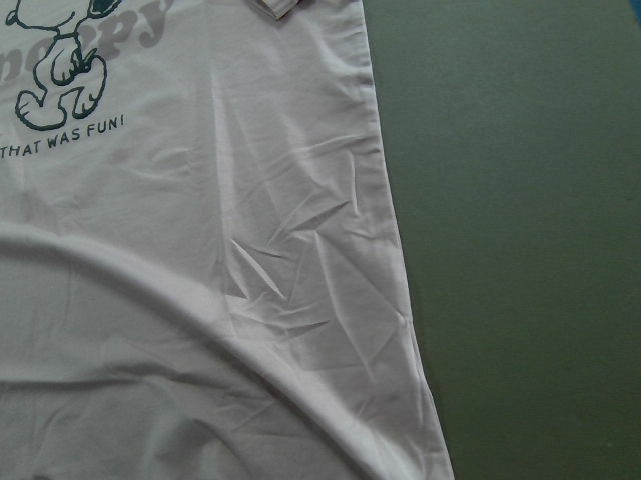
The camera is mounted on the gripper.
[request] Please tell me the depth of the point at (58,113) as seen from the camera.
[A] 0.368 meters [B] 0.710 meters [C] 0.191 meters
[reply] A
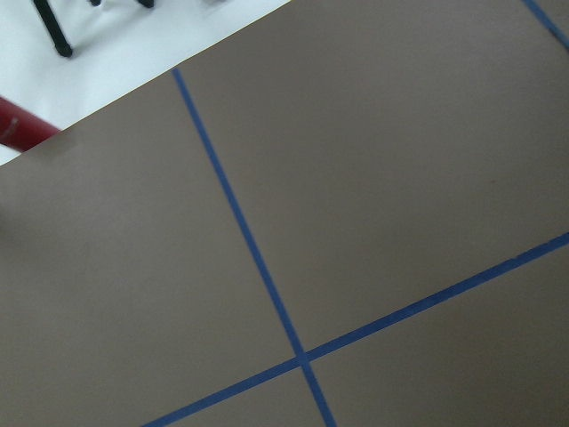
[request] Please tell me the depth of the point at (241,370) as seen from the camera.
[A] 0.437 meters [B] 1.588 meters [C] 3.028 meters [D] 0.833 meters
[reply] A
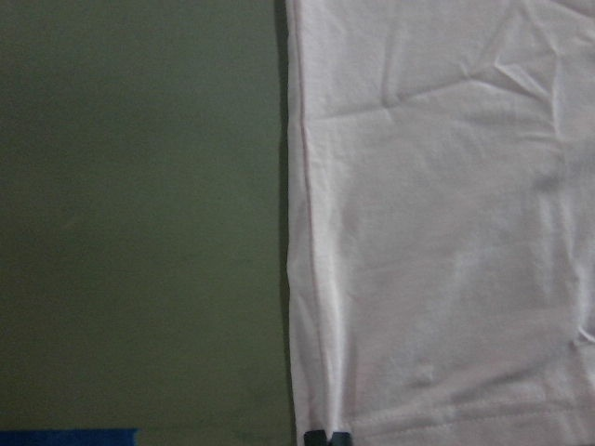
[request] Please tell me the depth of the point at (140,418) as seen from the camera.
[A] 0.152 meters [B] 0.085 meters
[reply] A
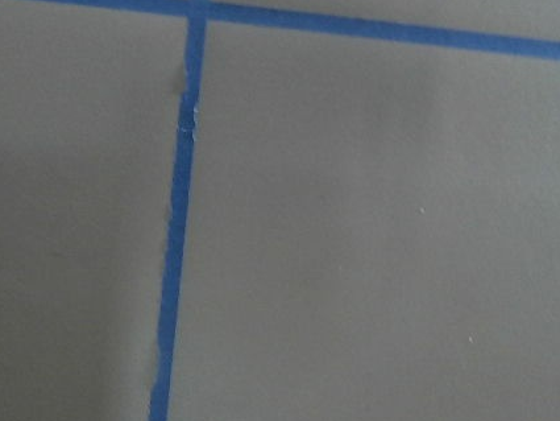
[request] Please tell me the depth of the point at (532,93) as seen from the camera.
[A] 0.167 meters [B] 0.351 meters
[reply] B
